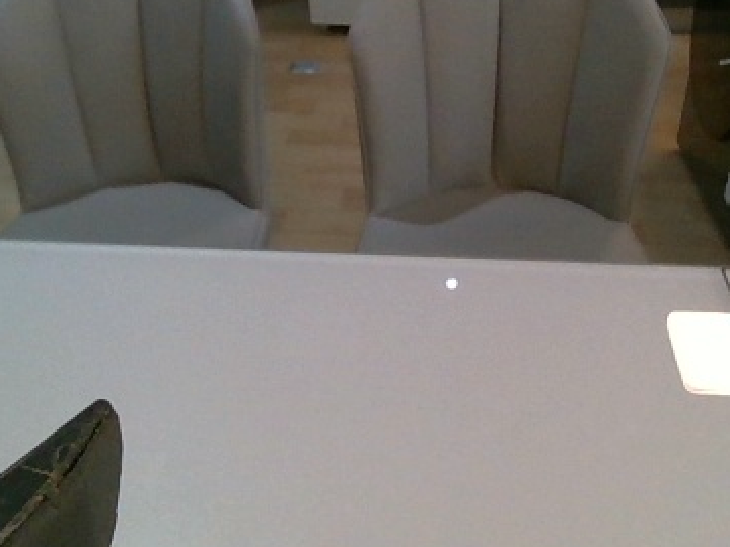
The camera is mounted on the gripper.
Question: What's the length of the vector from the surface at x=509, y=11 to the surface at x=426, y=17?
Answer: My estimate is 11.7 cm.

Question: Out of the surface at x=507, y=371 and the surface at x=509, y=11, which is closer in?
Answer: The surface at x=507, y=371 is in front.

Question: what is distance of the surface at x=503, y=35 to the camera
Answer: Approximately 113.2 cm.

Question: How far is the surface at x=651, y=420 from me, looking through this camera?
Answer: The camera is 58.5 cm from the surface at x=651, y=420.

